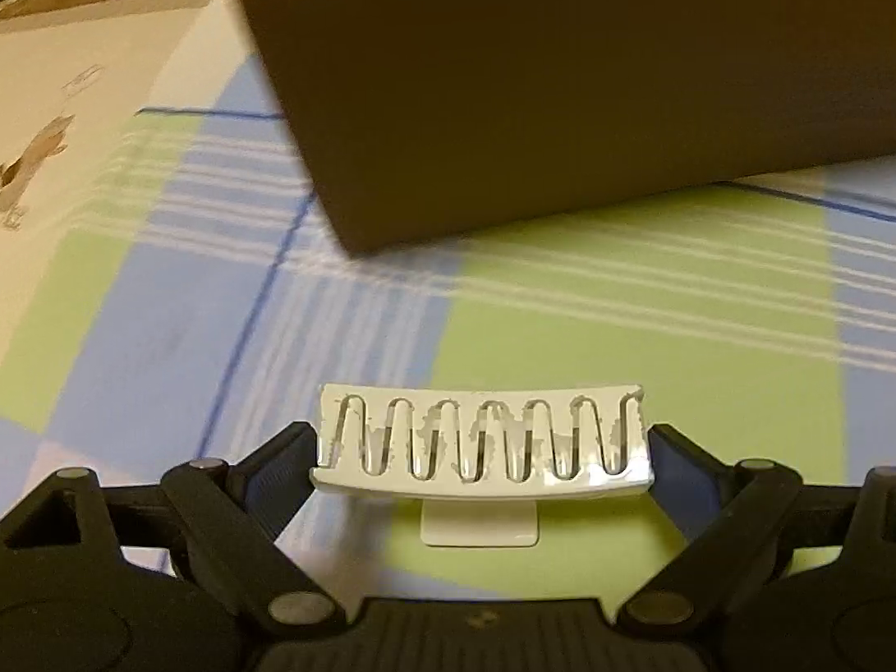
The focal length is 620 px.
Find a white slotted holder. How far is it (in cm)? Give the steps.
Position in the image: (480, 457)
Edges: (318, 464), (650, 465)
Size in the image = sqrt((650 - 318)^2 + (465 - 464)^2) = 332 px
Actual size ≈ 7.7 cm
Depth = focal length * actual size / size in the image = 620 * 7.7 / 332 = 14.4 cm
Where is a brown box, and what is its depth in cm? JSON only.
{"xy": [850, 5], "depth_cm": 15.6}
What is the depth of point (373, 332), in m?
0.21
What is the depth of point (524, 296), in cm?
21.8
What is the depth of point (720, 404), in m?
0.19
